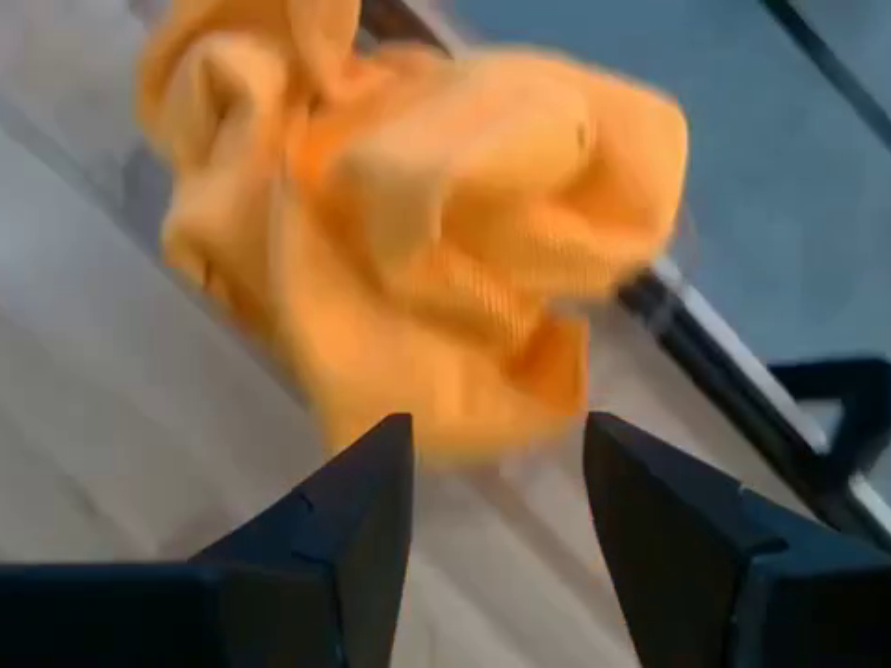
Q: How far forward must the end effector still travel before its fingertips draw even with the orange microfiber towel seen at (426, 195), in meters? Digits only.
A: 0.108
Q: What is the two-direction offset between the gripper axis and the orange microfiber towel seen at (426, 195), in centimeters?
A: left 1.9, then up 2.9
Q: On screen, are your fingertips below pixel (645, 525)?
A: no
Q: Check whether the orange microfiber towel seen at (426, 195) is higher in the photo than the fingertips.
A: yes
